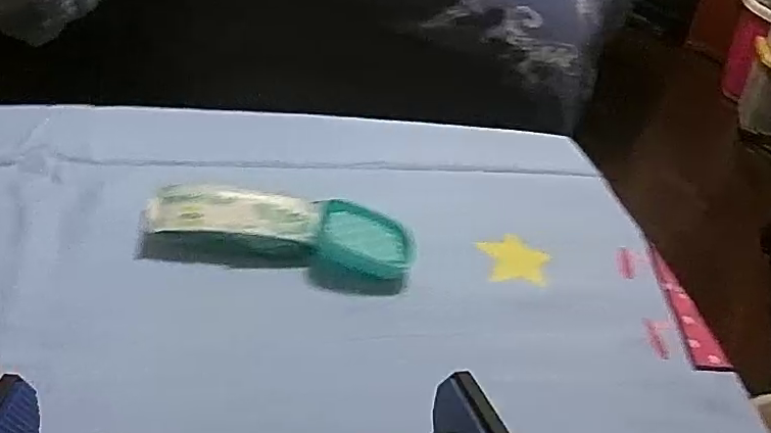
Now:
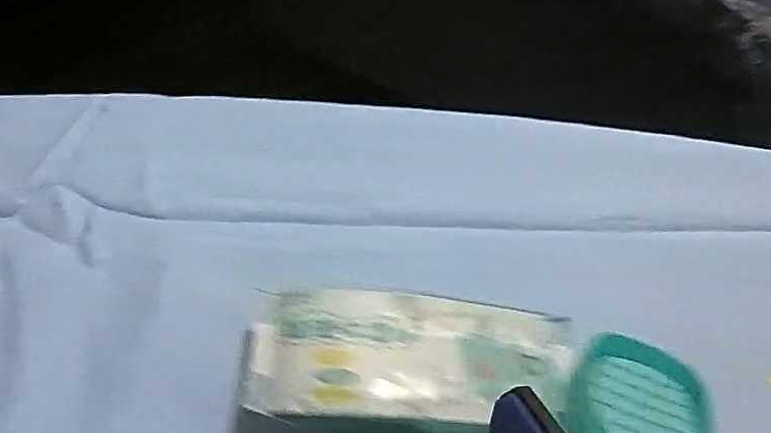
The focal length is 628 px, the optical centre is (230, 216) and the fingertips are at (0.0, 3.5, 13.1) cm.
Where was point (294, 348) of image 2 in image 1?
[169, 206]
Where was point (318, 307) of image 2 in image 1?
[181, 190]
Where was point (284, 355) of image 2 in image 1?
[164, 210]
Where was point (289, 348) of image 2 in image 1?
[166, 207]
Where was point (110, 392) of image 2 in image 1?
[75, 236]
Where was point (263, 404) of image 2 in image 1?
[154, 229]
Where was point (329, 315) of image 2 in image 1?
[187, 192]
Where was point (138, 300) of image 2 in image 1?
[89, 197]
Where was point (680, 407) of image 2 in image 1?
[390, 238]
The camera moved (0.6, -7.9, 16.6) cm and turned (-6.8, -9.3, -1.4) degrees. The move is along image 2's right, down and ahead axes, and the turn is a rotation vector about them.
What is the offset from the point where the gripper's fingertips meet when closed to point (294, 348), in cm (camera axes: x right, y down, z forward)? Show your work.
In image 1: (169, 206)
Lens distortion: small
With the camera's turn undone = (169, 206) rotated by (6.8, 9.3, 1.4) degrees = (272, 131)
Parallax in y = 131 − 348 = -217 px
Pixels from centre = 131 − 216 = -85 px
Depth = (focal length × move down − pixels from centre × move ahead) ÷ parallax = (628 × (-7.9) − (-85) × 16.6) ÷ (-217) = (-4961.2 − (-1411)) ÷ (-217) = -3550.2 ÷ (-217) = 16.4 cm
Right of the camera = (x − centre x) × depth ÷ focal length = (294 − 230) × 16.4 ÷ 628 = 1.7 cm
Down from the camera = (y − centre y) × depth ÷ focal length = (348 − 216) × 16.4 ÷ 628 = 3.4 cm
From the fingertips = (right, down, depth) − fingertips = (1.7, 3.4, 16.4) − (0.0, 3.5, 13.1) = (1.7, -0.1, 3.3) cm
Is that point where the fingertips would close? no
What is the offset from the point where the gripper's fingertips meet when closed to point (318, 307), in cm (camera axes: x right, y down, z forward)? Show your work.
In image 1: (181, 190)
Lens distortion: small
With the camera's turn undone = (181, 190) rotated by (6.8, 9.3, 1.4) degrees = (285, 114)
Parallax in y = 114 − 307 = -193 px
Pixels from centre = 114 − 216 = -102 px
Depth = (focal length × move down − pixels from centre × move ahead) ÷ parallax = (628 × (-7.9) − (-102) × 16.6) ÷ (-193) = (-4961.2 − (-1693.2)) ÷ (-193) = -3268 ÷ (-193) = 16.9 cm
Right of the camera = (x − centre x) × depth ÷ focal length = (318 − 230) × 16.9 ÷ 628 = 2.4 cm
Down from the camera = (y − centre y) × depth ÷ focal length = (307 − 216) × 16.9 ÷ 628 = 2.4 cm
From the fingertips = (right, down, depth) − fingertips = (2.4, 2.4, 16.9) − (0.0, 3.5, 13.1) = (2.4, -1.1, 3.8) cm
Is that point where the fingertips would close? no
